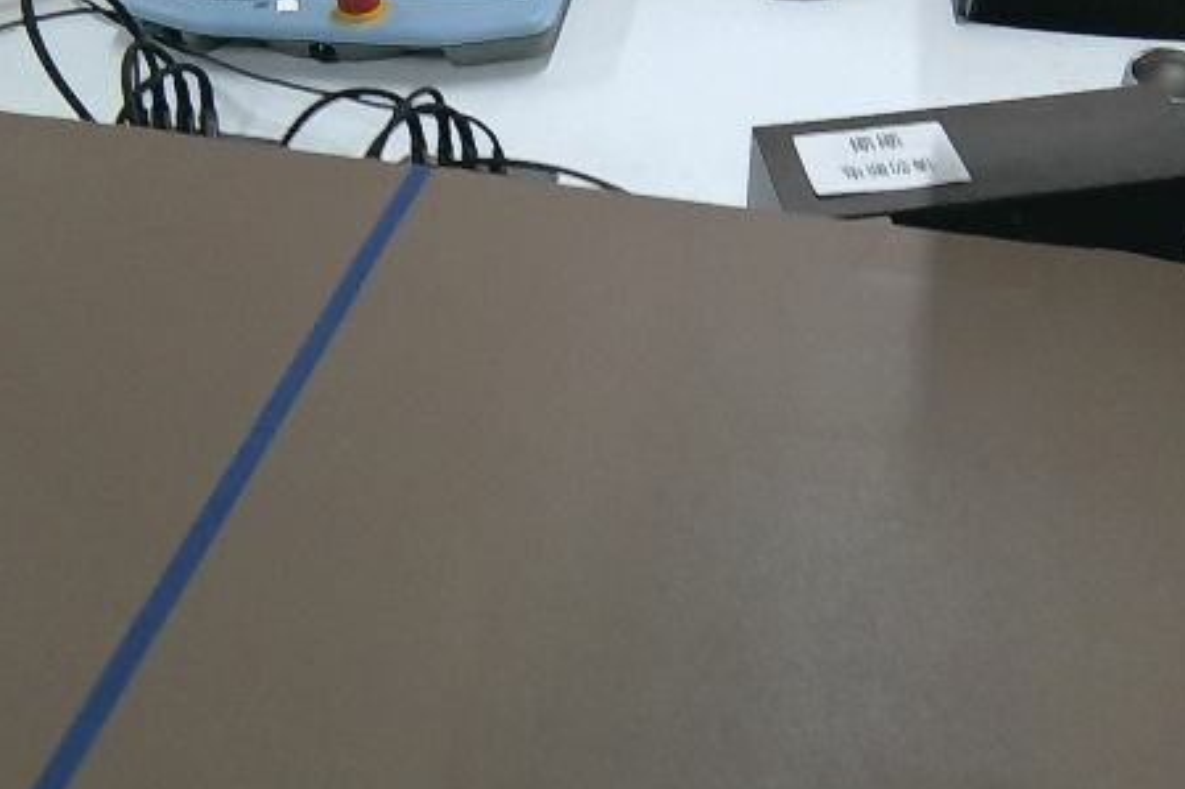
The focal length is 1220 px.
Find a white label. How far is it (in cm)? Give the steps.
Position in the image: (880, 157)
Edge pixels: (803, 168), (956, 152)
Size in pixels = sqrt((956 - 803)**2 + (168 - 152)**2) = 154 px
Actual size ~ 7.8 cm
Distance = focal length * actual size / size in pixels = 1220 * 7.8 / 154 = 61.8 cm
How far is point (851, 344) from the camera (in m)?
0.484
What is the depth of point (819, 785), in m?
0.359
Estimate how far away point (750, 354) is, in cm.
48.1
